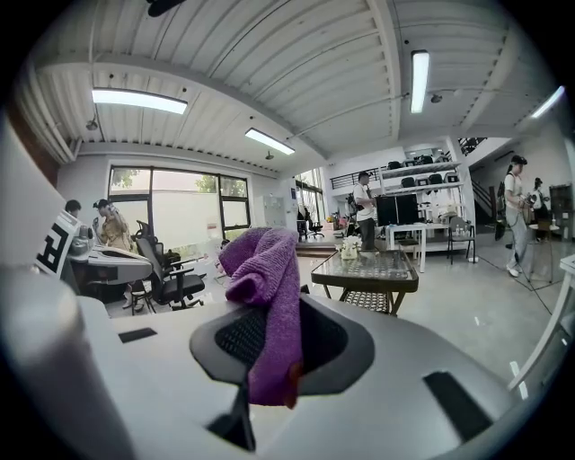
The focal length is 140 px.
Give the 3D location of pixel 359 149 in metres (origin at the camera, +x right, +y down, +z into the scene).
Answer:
(1.967, -2.144, 3.158)

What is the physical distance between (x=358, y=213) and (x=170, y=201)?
414.2cm

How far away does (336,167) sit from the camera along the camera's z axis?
5.762 metres

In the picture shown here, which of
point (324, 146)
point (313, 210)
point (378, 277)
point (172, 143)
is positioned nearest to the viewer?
point (378, 277)

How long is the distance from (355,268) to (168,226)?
12.098 feet

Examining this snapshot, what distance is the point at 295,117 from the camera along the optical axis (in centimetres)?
212.5

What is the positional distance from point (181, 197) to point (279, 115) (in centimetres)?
290.8

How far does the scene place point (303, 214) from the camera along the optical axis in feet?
19.144

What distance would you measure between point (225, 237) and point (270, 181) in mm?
2530

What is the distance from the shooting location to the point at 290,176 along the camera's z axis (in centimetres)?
464.3

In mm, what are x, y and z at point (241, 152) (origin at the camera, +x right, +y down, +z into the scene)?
(-1190, -1940, 3119)

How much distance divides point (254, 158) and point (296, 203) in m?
2.774

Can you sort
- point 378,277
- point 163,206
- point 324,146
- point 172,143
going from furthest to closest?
1. point 324,146
2. point 163,206
3. point 172,143
4. point 378,277

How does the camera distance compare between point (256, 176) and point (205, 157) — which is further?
point (256, 176)

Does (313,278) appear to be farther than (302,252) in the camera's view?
No

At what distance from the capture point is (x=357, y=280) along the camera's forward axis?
0.688 m

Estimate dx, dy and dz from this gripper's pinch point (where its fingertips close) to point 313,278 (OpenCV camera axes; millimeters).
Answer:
(177, 282, 764)

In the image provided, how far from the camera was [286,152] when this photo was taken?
277.4cm

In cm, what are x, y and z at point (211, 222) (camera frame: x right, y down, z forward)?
(-166.4, -12.4, 274.4)

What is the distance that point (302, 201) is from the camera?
5.906m

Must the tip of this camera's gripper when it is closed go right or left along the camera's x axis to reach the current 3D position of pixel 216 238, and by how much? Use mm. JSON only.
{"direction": "left", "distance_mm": 1534}

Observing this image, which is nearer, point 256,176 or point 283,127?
point 283,127

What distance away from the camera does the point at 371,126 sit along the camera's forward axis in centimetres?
232.8

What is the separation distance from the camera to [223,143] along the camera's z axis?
2.588 m

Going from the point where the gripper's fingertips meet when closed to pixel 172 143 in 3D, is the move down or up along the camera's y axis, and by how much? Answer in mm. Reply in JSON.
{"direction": "up", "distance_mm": 1829}

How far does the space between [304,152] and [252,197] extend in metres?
2.035

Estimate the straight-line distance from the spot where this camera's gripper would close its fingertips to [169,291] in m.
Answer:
1.652
